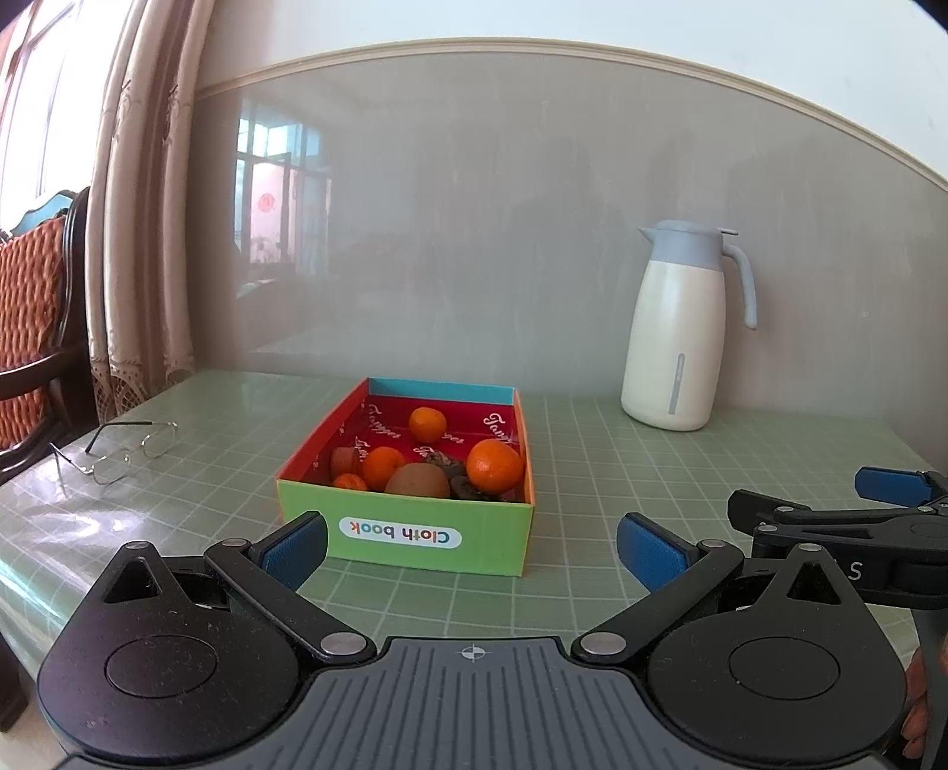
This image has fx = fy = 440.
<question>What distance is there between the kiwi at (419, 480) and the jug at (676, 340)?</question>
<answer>A straight line from the kiwi at (419, 480) to the jug at (676, 340) would be 36.4 cm long.</answer>
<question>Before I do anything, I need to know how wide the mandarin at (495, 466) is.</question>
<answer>The width of the mandarin at (495, 466) is 4.1 cm.</answer>
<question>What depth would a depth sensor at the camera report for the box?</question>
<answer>The depth of the box is 26.4 cm.</answer>
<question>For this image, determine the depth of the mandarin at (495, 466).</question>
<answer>From the viewpoint of this photo, the mandarin at (495, 466) is 30.8 cm away.</answer>
